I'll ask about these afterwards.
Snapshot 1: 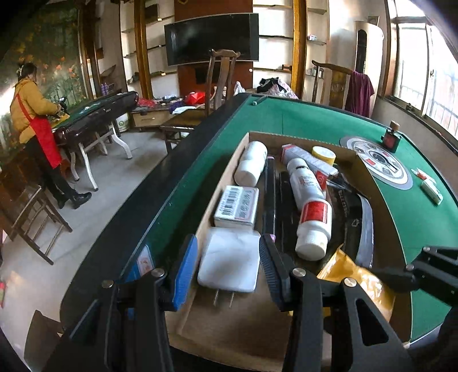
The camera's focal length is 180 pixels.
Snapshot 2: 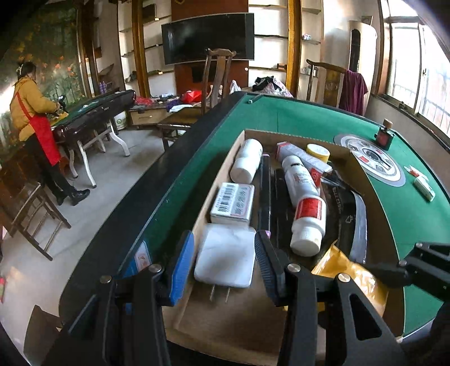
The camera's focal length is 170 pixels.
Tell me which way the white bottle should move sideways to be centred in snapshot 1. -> Left.
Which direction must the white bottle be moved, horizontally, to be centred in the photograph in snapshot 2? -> Left.
